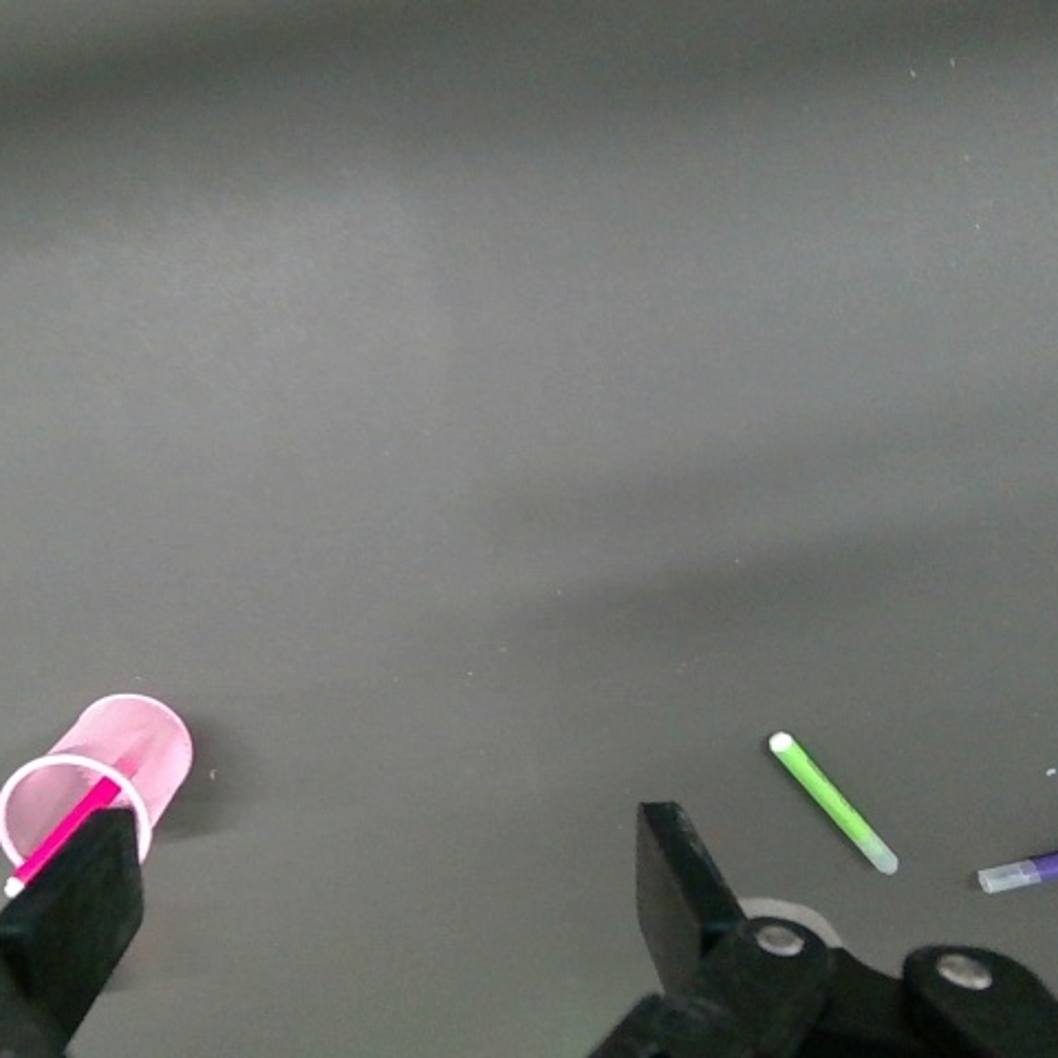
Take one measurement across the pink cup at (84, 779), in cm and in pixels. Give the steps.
Physical span ≈ 10.9 cm
Endpoints: (6, 782), (184, 776)
Span in the image = √((184 − 6)² + (782 − 776)²) = 178 px
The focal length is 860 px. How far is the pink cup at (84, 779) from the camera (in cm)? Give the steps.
Depth = focal length × physical span / span in the image = 860 × 10.9 / 178 = 52.7 cm
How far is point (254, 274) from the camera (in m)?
0.515
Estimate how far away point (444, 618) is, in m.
0.563
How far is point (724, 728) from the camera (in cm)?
57.8
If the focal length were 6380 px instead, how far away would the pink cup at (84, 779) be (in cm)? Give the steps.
Depth = focal length × physical span / span in the image = 6380 × 10.9 / 178 = 390.7 cm
